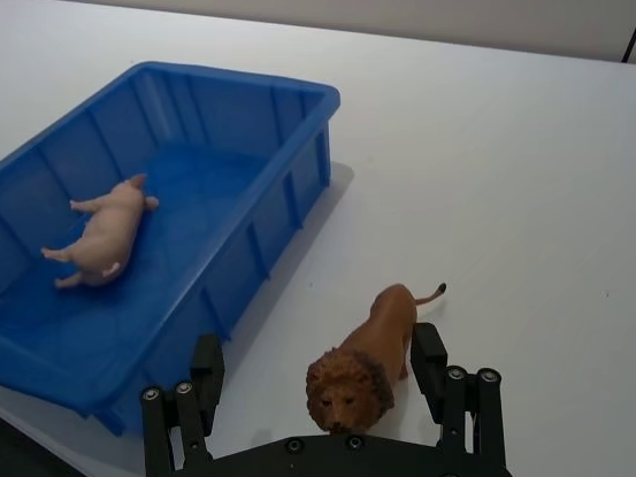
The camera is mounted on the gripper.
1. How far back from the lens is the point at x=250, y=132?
About 0.356 metres from the camera.
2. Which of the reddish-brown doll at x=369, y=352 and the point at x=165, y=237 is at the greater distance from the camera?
The point at x=165, y=237 is farther.
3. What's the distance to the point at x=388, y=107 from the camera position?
Approximately 0.411 metres.
